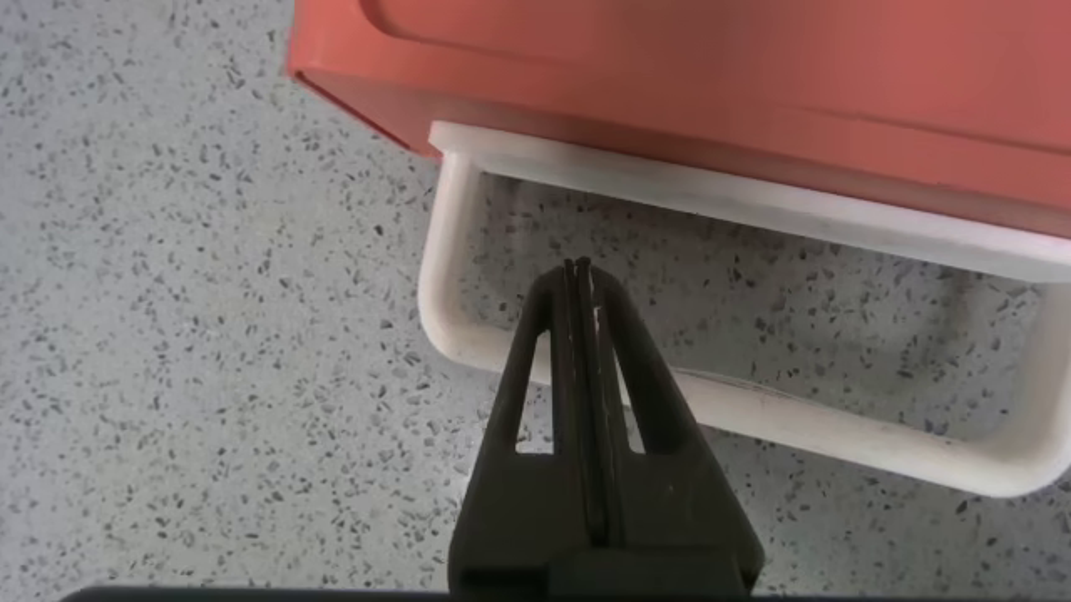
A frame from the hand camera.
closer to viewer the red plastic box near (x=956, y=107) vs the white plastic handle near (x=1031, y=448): the red plastic box
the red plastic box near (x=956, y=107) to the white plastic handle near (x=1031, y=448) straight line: 7.8cm
